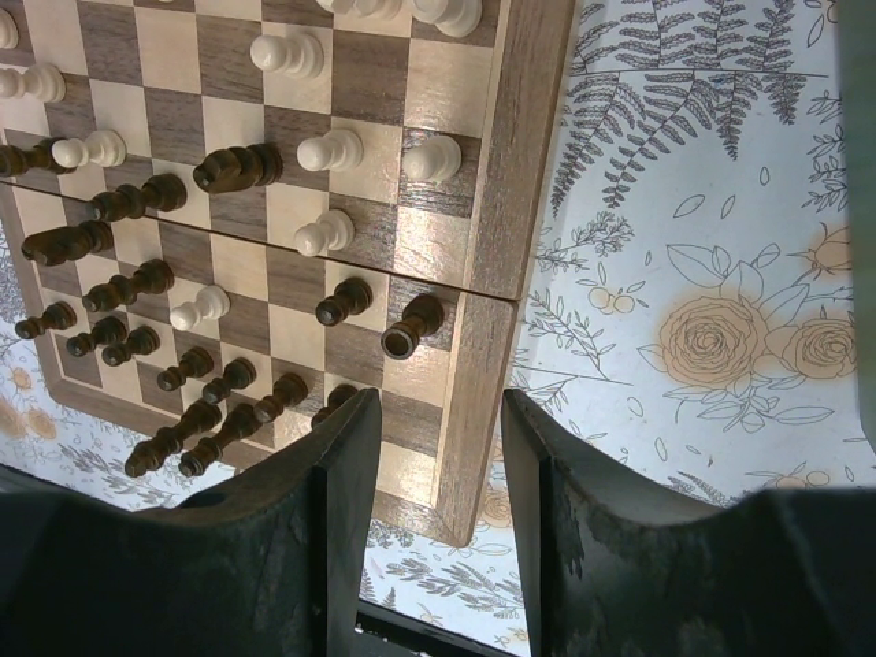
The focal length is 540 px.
Keeping the gripper fixed, to line up with it the pale chessmen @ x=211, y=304 would have to be pushed in this view to the right.
As the camera sees it, getting the pale chessmen @ x=211, y=304 to the board @ x=162, y=74 takes a move of 0.9 centimeters to the left, 9.6 centimeters up and 2.9 centimeters back.
